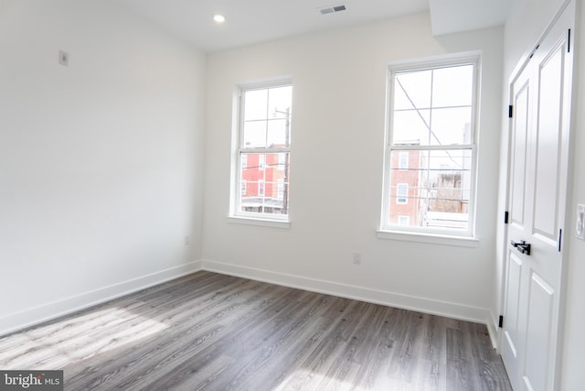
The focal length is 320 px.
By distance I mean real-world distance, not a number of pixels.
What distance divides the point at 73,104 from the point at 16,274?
151 cm

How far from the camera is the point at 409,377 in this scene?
2092 mm

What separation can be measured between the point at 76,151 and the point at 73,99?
0.47m

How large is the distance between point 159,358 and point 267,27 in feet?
11.1

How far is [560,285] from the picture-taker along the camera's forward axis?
4.32ft

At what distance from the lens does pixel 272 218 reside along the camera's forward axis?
4082 mm

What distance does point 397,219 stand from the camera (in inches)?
135

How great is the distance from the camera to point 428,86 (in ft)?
10.9

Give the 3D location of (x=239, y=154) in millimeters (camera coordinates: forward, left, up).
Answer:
(4391, 722, 565)

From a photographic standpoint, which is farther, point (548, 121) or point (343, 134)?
point (343, 134)

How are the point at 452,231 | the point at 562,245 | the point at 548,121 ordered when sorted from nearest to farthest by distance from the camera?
1. the point at 562,245
2. the point at 548,121
3. the point at 452,231

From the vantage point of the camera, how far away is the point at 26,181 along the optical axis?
2.59 meters

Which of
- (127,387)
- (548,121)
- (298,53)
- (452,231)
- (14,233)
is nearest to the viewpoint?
(548,121)

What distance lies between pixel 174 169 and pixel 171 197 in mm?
344

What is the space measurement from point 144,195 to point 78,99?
3.79 feet

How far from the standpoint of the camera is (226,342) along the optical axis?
8.09 ft

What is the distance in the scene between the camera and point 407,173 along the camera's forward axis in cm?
338

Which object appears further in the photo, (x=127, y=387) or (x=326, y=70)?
(x=326, y=70)

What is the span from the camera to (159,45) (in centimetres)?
371

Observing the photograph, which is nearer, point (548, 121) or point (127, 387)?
point (548, 121)

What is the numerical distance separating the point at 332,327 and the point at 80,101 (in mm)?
3074

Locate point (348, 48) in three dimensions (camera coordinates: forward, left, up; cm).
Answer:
(350, -62, 161)

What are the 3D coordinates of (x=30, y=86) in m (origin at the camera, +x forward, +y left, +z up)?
(2.61, 2.13, 0.89)
